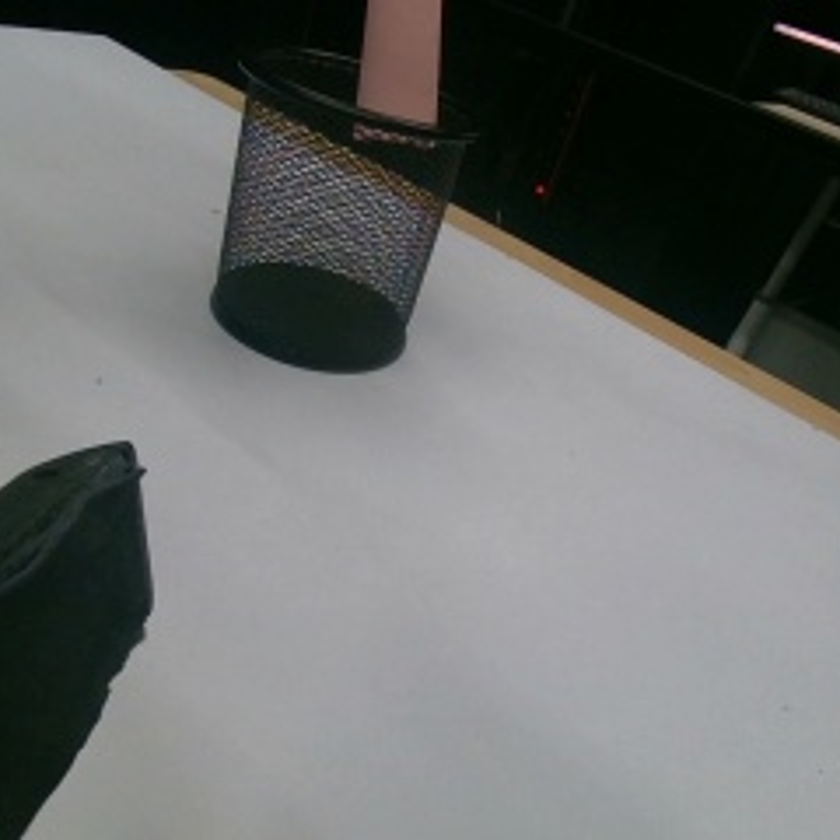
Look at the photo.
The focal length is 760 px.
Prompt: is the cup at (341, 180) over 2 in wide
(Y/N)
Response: Y

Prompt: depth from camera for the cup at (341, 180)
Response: 10.1 in or so.

